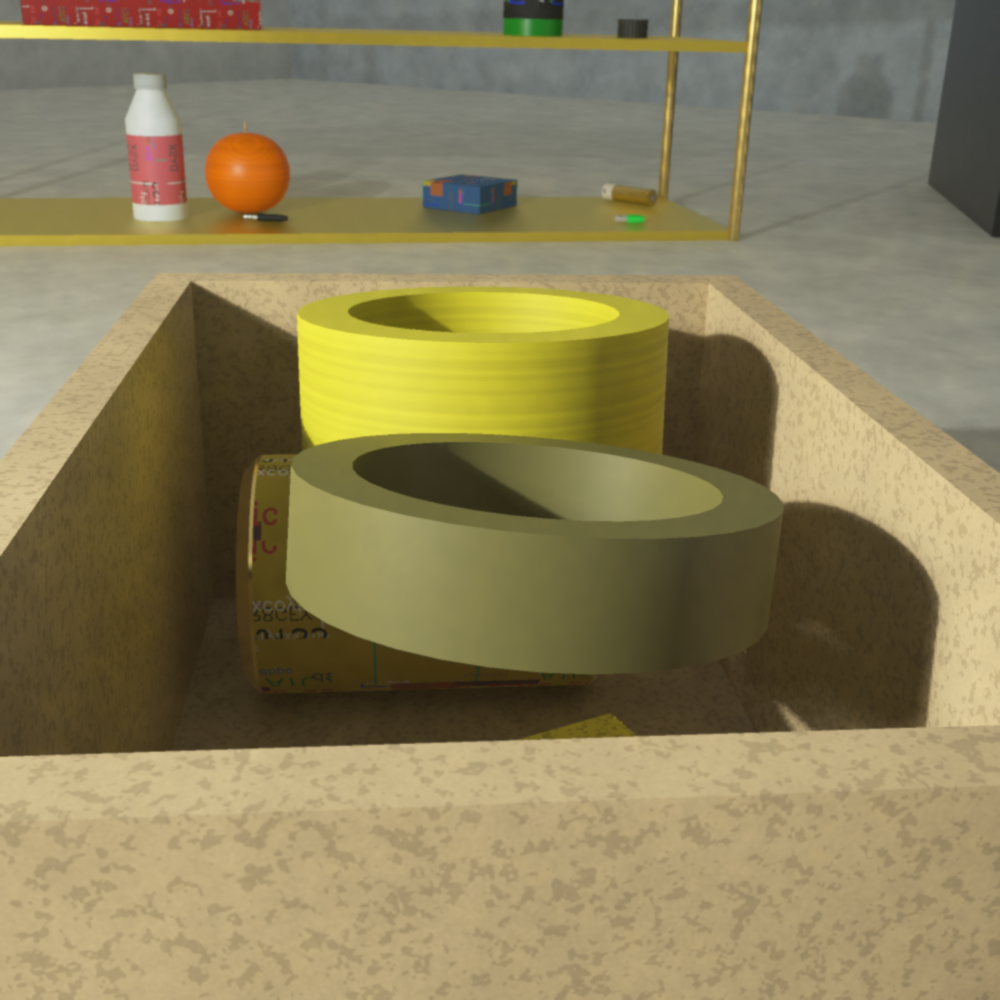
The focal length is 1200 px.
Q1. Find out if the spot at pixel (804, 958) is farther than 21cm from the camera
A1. no

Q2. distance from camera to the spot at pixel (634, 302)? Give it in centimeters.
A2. About 35.6cm.

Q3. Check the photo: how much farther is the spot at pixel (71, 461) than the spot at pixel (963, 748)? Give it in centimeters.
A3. The spot at pixel (71, 461) is farther by 9.1cm.

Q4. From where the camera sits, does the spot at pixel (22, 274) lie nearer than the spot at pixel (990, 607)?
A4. no

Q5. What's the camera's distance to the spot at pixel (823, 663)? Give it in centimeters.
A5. It's roughly 30.9cm from the lens.

